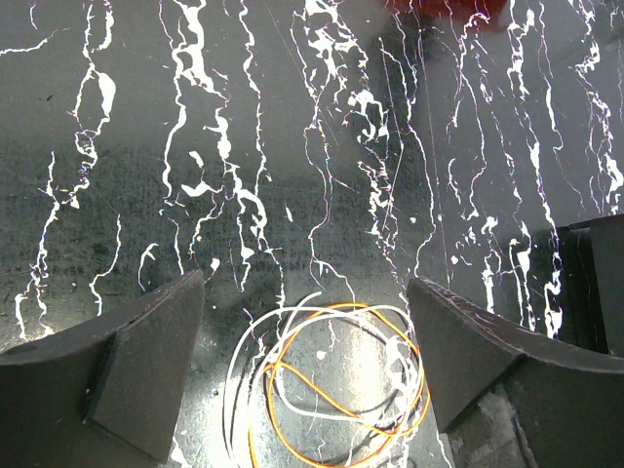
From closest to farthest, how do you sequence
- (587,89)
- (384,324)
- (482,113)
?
(384,324), (482,113), (587,89)

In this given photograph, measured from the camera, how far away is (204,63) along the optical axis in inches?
9.95

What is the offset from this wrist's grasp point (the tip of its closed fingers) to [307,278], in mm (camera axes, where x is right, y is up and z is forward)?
(-2, -8, 105)

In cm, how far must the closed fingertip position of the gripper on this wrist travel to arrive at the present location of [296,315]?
10.3

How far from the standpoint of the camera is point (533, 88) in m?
0.386

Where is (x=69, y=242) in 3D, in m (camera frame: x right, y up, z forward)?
(-0.133, -0.003, 0.205)

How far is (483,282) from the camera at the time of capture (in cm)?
31.3

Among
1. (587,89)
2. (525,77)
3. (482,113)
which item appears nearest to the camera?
(482,113)

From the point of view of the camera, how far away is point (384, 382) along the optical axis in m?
0.263

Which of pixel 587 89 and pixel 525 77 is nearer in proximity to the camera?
pixel 525 77

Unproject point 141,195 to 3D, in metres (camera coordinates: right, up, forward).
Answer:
(-0.101, 0.025, 0.224)

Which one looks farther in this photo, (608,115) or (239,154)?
(608,115)

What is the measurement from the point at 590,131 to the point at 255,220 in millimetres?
392

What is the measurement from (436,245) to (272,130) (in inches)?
6.07

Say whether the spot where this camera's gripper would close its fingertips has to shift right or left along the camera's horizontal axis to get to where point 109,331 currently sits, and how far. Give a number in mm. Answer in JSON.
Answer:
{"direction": "left", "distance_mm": 44}

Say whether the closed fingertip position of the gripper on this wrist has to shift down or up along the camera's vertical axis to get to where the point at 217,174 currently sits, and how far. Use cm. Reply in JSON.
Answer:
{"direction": "up", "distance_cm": 6.0}

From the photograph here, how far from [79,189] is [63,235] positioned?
0.089ft

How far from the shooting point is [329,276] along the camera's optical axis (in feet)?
0.855

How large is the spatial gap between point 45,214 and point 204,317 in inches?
4.02

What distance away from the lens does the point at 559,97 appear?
40.0cm

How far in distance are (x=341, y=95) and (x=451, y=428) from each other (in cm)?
25.2

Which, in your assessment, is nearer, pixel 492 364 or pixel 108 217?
pixel 492 364

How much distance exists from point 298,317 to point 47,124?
0.185 m

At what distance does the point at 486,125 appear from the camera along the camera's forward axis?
0.348m

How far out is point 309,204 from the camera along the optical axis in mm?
265

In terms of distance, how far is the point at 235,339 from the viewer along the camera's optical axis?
23.0 cm

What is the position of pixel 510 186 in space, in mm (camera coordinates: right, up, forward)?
(181, 47, 346)
